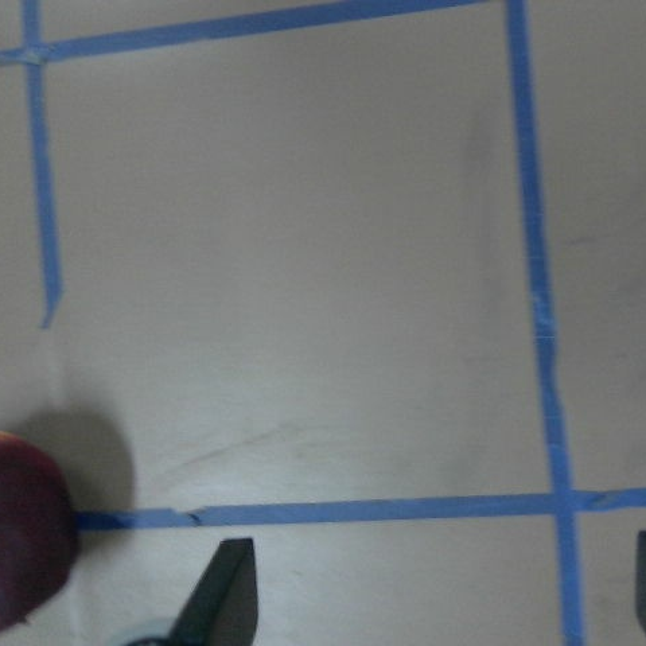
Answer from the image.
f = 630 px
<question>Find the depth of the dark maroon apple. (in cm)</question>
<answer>28.2 cm</answer>
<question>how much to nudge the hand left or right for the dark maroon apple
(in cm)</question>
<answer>18.2 cm left</answer>
